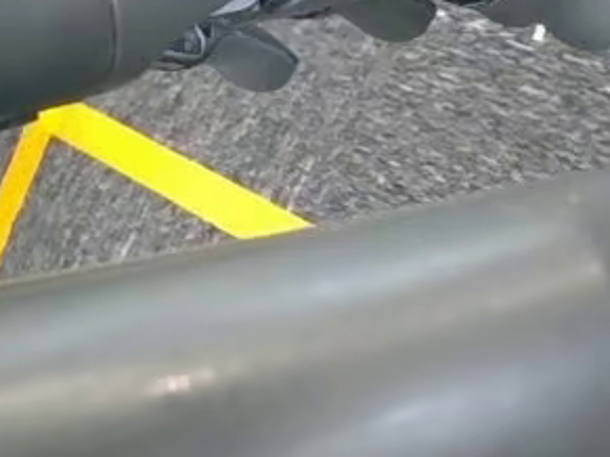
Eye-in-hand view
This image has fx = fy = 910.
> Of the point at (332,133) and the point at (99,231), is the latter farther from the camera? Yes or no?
Yes
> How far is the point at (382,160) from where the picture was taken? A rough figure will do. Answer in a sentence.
The range from the camera to the point at (382,160) is 55 cm.
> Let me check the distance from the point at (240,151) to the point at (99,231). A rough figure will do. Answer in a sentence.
The actual distance between the point at (240,151) and the point at (99,231) is close to 13 cm.
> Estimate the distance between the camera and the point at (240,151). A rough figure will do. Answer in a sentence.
The z-distance from the camera to the point at (240,151) is 60 cm.
